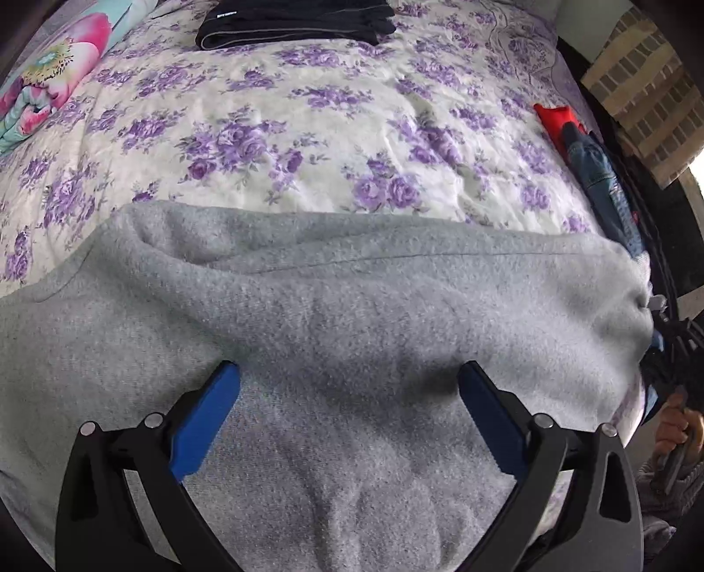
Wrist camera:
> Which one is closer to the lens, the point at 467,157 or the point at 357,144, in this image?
point at 357,144
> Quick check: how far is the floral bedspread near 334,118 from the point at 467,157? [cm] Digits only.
11.7
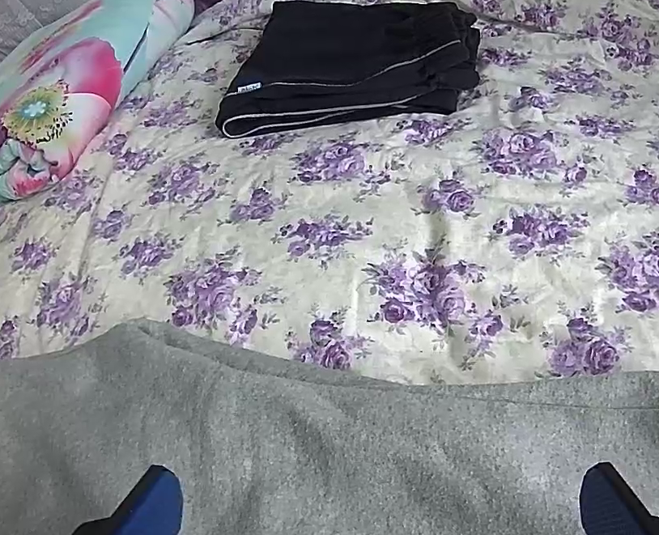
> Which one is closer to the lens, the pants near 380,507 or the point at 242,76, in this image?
pants near 380,507
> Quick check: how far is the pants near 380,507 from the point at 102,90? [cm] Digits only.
59.7
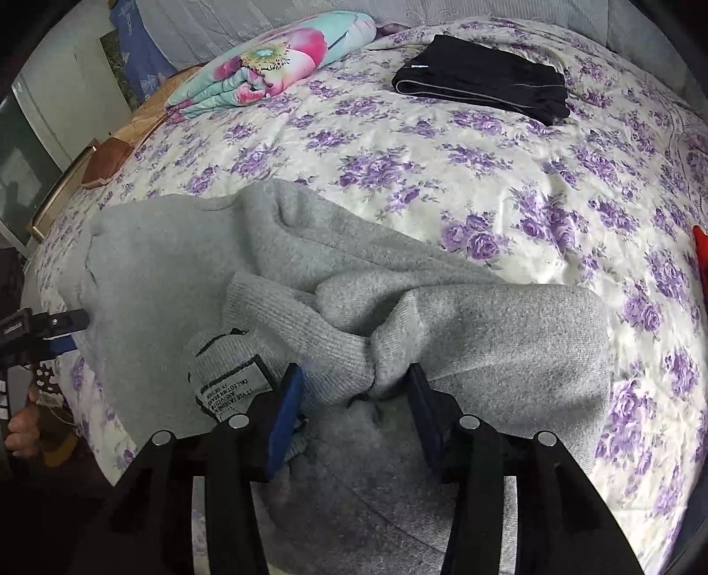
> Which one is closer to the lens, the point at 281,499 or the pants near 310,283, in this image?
point at 281,499
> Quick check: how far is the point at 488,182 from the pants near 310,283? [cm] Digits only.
17.0
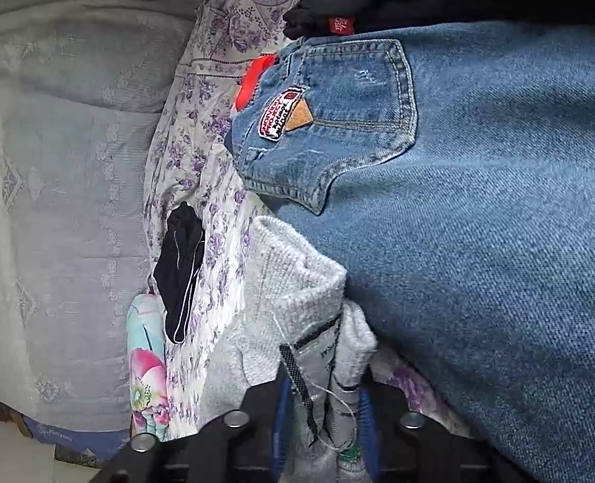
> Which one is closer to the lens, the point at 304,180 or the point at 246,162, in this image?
point at 304,180
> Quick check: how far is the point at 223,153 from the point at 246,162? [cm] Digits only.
38.5
